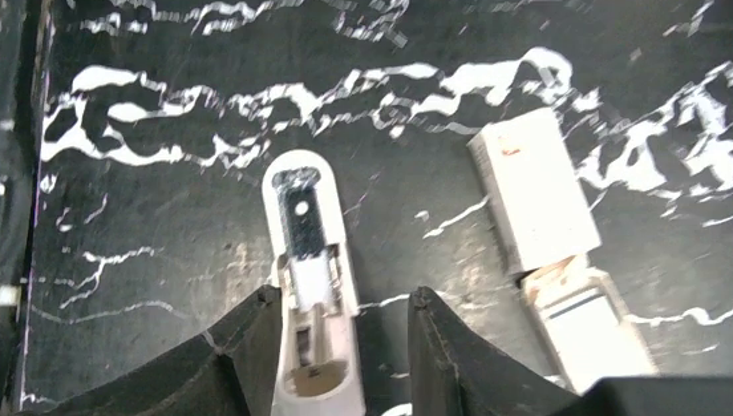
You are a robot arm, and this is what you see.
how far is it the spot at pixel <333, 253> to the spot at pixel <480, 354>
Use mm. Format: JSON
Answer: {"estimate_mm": 120}
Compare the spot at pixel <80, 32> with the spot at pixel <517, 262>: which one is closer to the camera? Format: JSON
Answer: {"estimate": "spot at pixel <517, 262>"}
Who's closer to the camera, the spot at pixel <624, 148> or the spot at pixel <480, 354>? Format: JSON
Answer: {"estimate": "spot at pixel <480, 354>"}
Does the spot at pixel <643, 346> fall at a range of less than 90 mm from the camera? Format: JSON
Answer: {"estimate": false}
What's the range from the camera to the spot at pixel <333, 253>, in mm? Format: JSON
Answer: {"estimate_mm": 211}
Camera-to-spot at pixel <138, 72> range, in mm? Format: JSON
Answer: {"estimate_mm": 240}
